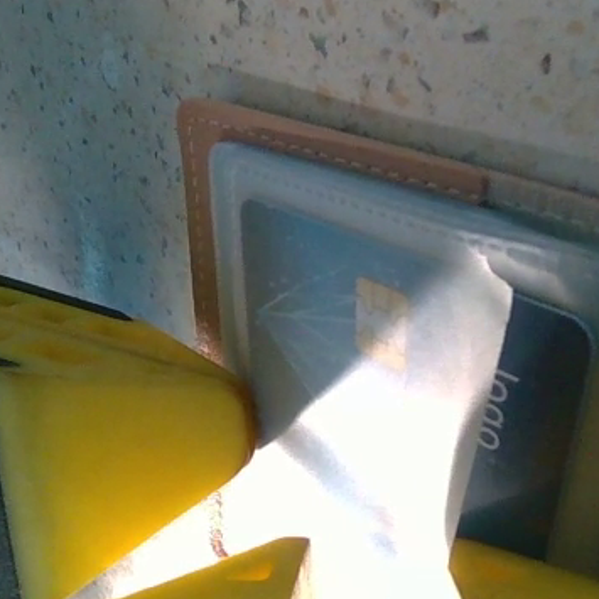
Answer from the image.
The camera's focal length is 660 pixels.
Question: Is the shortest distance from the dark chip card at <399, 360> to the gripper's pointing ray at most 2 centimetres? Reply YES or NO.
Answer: NO.

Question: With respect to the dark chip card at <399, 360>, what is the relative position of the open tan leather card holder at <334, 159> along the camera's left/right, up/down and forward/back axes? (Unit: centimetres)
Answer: 0.8 centimetres left / 2.6 centimetres up / 0.3 centimetres forward.

